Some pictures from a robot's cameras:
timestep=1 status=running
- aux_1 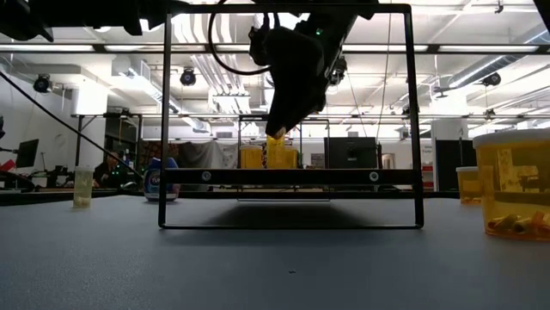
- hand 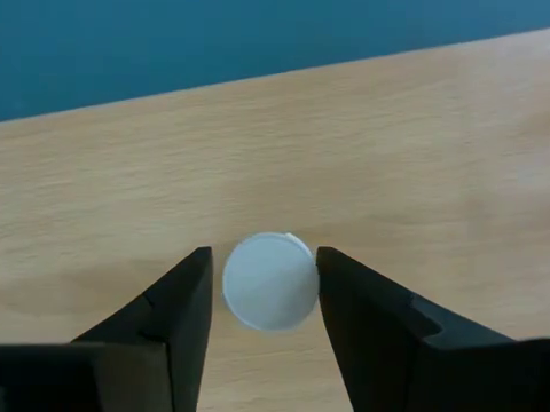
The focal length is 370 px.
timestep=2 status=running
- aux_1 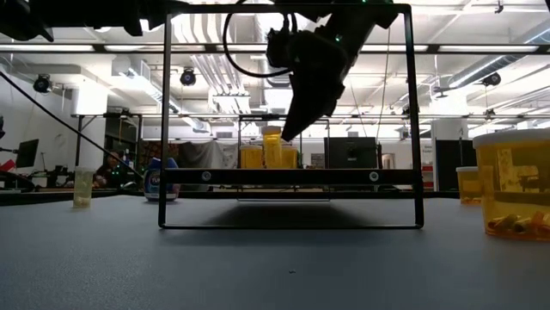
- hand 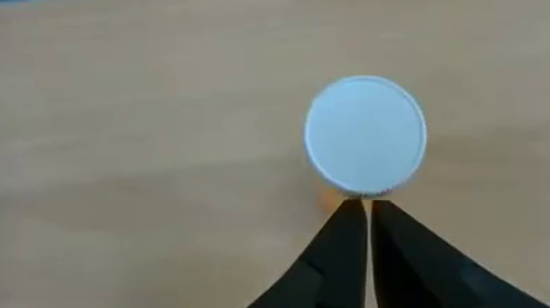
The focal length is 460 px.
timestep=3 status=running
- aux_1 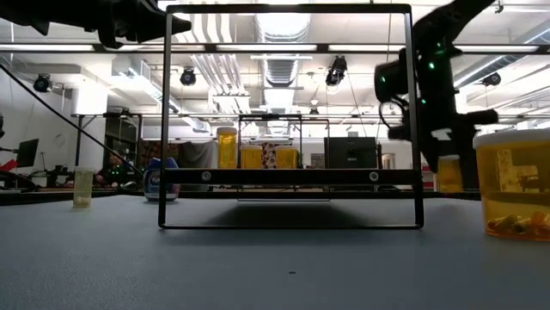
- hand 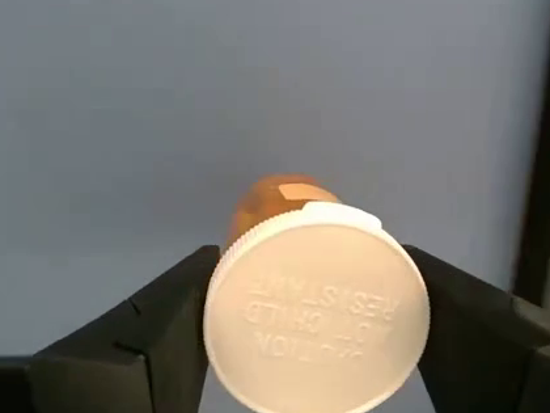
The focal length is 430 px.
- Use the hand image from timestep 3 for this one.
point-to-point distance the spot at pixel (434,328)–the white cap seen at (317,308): 1 inch
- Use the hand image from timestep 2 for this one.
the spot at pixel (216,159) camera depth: 6 inches
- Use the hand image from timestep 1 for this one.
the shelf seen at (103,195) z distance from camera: 6 inches
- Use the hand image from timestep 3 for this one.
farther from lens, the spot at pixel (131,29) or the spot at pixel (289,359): the spot at pixel (131,29)
